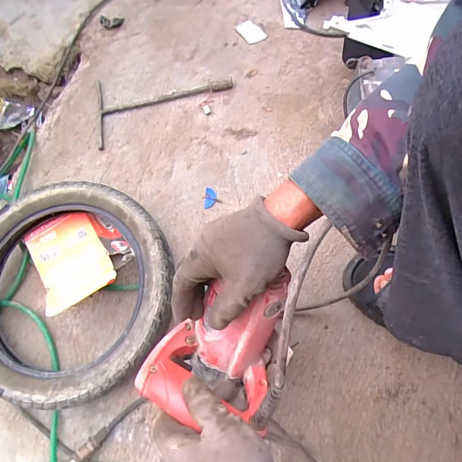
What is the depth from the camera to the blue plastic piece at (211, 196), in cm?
64.0
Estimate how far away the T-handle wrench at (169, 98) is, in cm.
72.2
